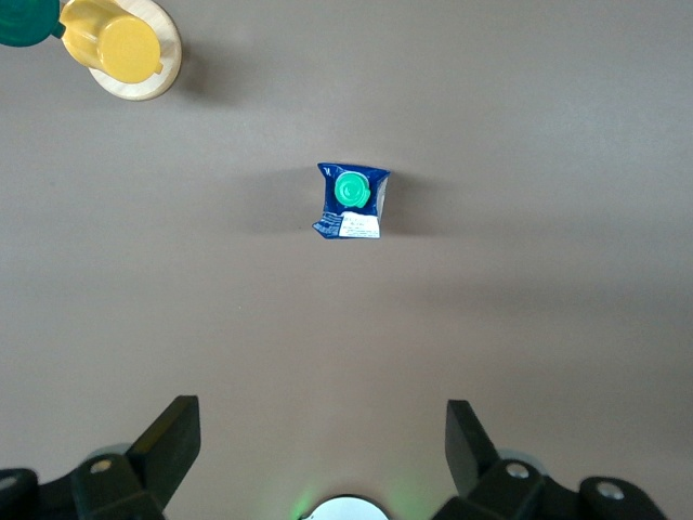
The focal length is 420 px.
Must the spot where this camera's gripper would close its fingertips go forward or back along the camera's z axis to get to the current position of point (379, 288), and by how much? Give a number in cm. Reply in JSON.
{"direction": "forward", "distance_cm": 45.5}

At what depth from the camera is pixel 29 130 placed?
598mm

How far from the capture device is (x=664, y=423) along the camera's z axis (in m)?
0.638

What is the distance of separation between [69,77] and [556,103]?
2.178 feet

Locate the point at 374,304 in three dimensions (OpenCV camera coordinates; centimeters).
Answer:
(3.6, 6.0, 62.5)

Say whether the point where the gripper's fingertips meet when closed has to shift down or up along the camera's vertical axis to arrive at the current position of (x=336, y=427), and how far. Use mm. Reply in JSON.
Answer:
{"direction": "down", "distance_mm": 199}

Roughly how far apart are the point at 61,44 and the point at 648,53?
0.775m

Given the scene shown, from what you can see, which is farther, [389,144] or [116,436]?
[116,436]

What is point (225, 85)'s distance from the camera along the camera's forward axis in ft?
1.865

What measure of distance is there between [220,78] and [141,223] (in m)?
0.239

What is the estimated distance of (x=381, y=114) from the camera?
0.565 metres

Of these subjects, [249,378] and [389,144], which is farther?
[249,378]

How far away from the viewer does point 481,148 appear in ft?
1.862

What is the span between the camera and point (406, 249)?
1.983ft

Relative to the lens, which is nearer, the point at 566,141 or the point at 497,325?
the point at 566,141

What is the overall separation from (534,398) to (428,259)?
276 millimetres

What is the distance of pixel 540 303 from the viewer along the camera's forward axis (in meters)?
0.610

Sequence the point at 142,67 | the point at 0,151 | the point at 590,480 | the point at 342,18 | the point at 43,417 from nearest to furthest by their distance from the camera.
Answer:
the point at 590,480, the point at 142,67, the point at 342,18, the point at 0,151, the point at 43,417

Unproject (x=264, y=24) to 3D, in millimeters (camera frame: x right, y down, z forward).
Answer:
(-112, -317, 549)

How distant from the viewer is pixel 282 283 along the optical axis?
2.056 ft

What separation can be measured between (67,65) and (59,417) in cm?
55.6

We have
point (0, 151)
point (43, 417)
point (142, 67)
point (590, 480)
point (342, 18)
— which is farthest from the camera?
point (43, 417)

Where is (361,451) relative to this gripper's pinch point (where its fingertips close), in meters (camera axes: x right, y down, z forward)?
(0.029, 0.241, 0.515)

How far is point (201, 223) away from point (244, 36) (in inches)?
10.31

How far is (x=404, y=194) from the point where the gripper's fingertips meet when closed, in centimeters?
46.1

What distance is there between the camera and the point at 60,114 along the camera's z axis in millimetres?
590

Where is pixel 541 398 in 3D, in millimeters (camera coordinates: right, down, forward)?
(295, 205, 641)
